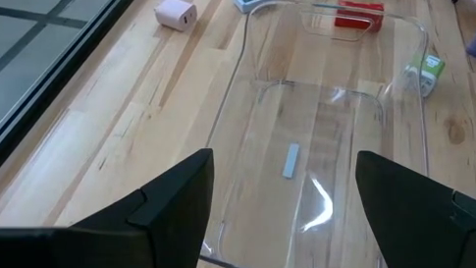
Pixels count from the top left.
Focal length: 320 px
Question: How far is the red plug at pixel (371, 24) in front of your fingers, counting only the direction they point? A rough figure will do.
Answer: 38cm.

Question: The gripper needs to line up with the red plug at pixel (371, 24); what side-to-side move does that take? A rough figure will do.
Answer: Right by 15cm.

